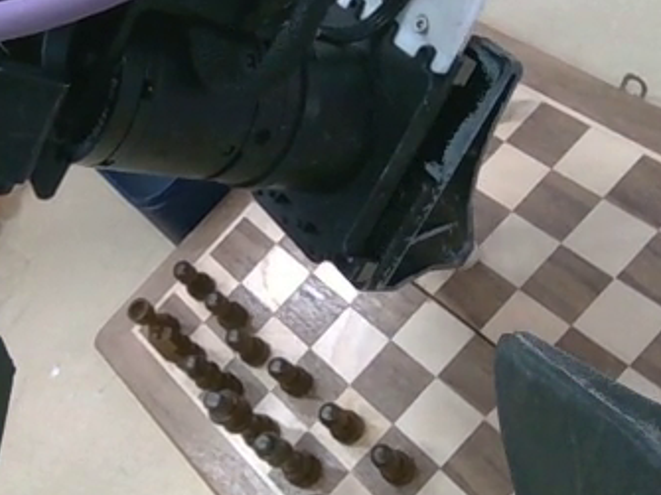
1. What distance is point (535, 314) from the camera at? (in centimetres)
40.5 centimetres
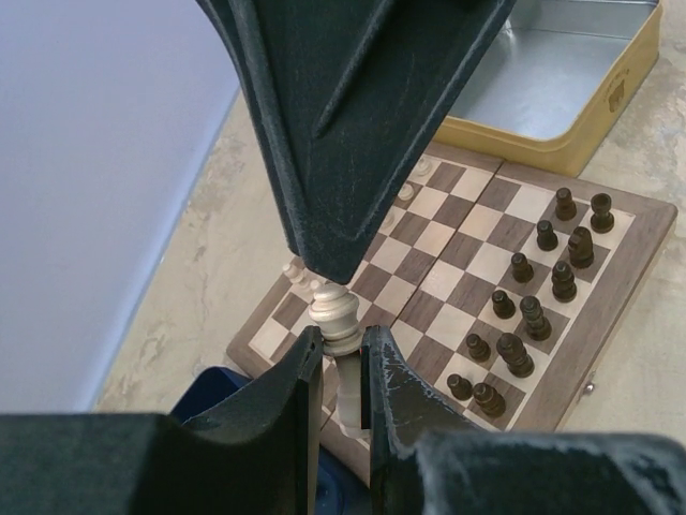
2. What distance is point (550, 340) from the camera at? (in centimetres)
31.2 centimetres
